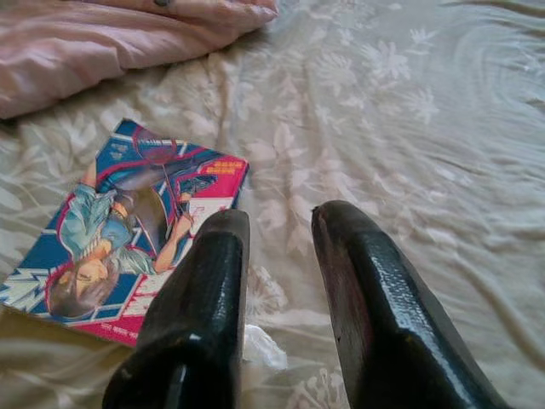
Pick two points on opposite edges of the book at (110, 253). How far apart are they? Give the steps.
Physical span ≈ 20.7 cm
Endpoints: (61, 323), (190, 143)
Span in pixels = √((190 − 61)² + (323 − 143)²) = 221 px
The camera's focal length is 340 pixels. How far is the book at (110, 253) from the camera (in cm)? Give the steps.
Distance from the camera = focal length × physical span ÷ span in pixels = 340 × 20.7 ÷ 221 = 31.8 cm
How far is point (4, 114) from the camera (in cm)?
35.2
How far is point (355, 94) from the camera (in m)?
0.477
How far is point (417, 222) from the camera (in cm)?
37.2
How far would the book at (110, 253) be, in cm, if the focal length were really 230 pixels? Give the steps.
Distance from the camera = focal length × physical span ÷ span in pixels = 230 × 20.7 ÷ 221 = 21.5 cm
